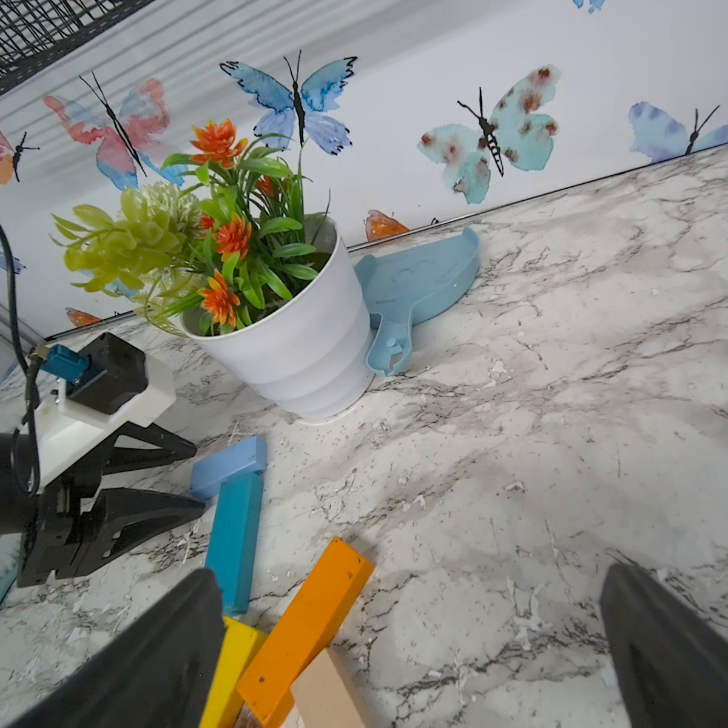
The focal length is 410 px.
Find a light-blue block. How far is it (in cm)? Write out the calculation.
Pixel: (245, 458)
Edges: (190, 487), (266, 449)
Size in the image = √((266 - 190)² + (487 - 449)²) = 85 px
Actual size ≈ 6.6 cm
Depth = focal length × actual size / size in the image = 410 × 6.6 / 85 = 31.8 cm
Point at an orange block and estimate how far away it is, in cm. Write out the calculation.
Pixel: (301, 635)
Edges: (280, 619), (324, 647)
Size in the image = √((324 - 280)² + (647 - 619)²) = 52 px
Actual size ≈ 3.1 cm
Depth = focal length × actual size / size in the image = 410 × 3.1 / 52 = 24.4 cm
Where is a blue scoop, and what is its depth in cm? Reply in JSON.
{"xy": [415, 281], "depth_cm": 42.0}
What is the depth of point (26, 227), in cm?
54.9
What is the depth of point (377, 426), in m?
0.322
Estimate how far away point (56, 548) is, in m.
0.248
